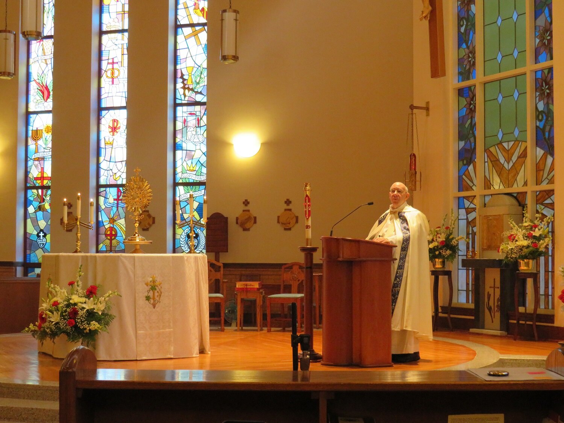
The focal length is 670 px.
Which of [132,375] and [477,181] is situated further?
[477,181]

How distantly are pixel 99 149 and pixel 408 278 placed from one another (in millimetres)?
6969

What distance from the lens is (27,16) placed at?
22.0 feet

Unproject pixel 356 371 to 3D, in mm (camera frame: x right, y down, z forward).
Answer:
(248, 531, 2230)

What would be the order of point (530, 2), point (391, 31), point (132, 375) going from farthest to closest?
point (391, 31) → point (530, 2) → point (132, 375)

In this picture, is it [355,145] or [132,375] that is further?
[355,145]

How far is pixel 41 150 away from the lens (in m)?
11.1

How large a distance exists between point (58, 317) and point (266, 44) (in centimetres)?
604

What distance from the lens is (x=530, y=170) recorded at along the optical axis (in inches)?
306

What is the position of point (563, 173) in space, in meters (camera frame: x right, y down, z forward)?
(3.07, -0.41, 7.32)

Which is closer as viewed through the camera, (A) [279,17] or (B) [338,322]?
(B) [338,322]

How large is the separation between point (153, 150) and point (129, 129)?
53 centimetres

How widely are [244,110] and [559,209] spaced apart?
15.5ft

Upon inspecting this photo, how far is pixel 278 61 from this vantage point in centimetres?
994

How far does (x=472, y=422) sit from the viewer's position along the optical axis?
6.75 ft

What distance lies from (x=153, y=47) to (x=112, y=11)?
1.21 metres

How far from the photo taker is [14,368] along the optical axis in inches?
213

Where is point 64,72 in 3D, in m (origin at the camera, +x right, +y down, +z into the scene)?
(-3.52, -2.25, 10.90)

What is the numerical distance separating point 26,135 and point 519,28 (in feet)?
25.7

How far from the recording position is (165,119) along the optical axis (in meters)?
10.4

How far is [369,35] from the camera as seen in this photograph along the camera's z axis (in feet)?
31.4

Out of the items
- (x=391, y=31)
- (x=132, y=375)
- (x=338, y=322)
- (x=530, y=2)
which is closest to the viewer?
(x=132, y=375)

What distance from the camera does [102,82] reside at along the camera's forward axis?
11.0m
